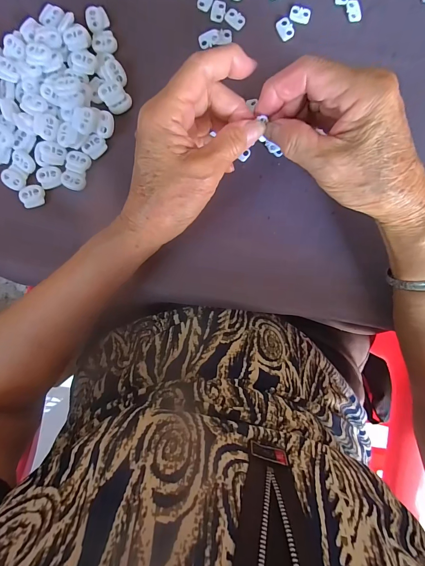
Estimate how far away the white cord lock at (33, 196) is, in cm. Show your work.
Endpoints: (18, 196), (45, 196)
Actual span ≈ 2.4 cm
Apparent span = 45 - 18 = 27 px
Focal length ≈ 300 px
Depth = focal length × actual span / apparent span = 300 × 2.4 / 27 = 26.7 cm
